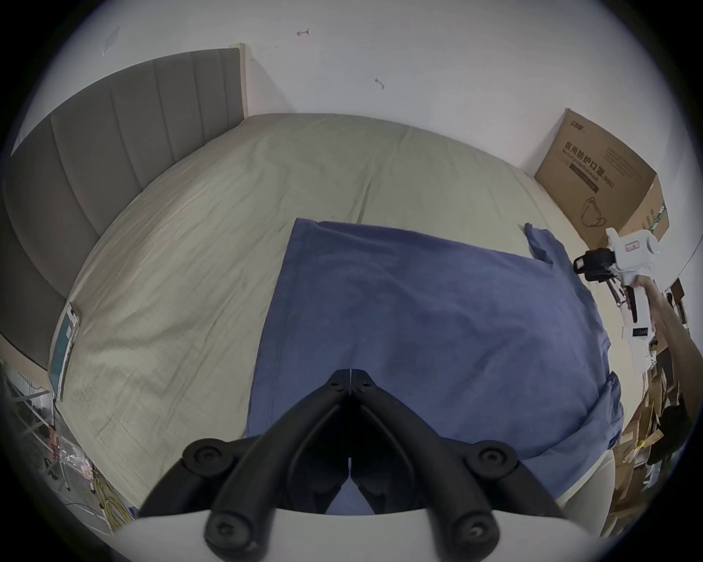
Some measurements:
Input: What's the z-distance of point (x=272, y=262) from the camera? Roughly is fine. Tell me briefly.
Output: Along the camera's viewing axis, point (x=272, y=262) is 0.22 metres out.
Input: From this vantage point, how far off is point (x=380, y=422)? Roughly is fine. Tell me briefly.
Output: The image puts point (x=380, y=422) at a depth of 0.06 metres.
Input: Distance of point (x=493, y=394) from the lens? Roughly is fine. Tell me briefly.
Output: By my estimate, point (x=493, y=394) is 0.16 metres from the camera.
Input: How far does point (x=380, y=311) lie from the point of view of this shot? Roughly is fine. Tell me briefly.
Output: The distance from the camera to point (x=380, y=311) is 0.20 metres.
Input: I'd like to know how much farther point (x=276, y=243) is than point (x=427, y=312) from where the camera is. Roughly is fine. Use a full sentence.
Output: Subtracting the depth of point (x=427, y=312) from that of point (x=276, y=243) gives 0.03 metres.
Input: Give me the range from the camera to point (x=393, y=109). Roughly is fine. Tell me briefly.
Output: Point (x=393, y=109) appears at a camera distance of 0.67 metres.
